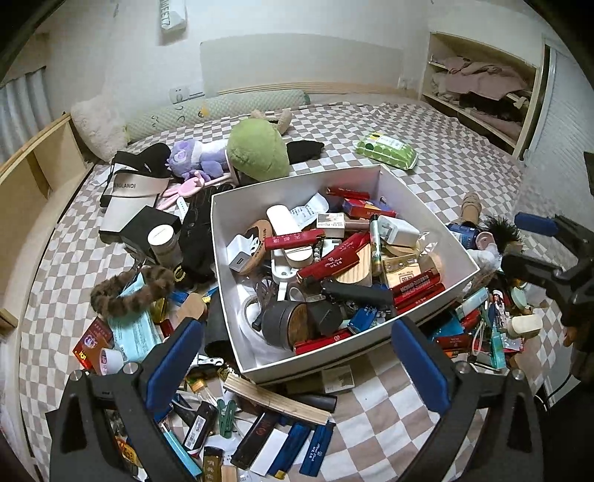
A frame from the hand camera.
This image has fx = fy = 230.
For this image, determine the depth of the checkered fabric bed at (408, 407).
Roughly 223 millimetres
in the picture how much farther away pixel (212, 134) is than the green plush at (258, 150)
Roughly 331 millimetres
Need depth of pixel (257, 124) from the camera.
Roughly 444 millimetres
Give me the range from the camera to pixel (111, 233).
Roughly 384 millimetres
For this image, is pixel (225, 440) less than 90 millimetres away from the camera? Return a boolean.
False
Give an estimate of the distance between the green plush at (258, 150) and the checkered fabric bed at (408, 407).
Roughly 508 millimetres
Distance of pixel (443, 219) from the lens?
Roughly 461 millimetres
